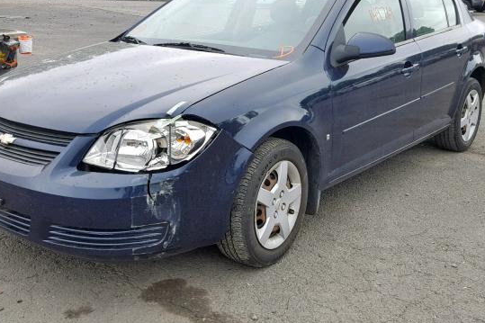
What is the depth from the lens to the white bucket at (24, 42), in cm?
482.8
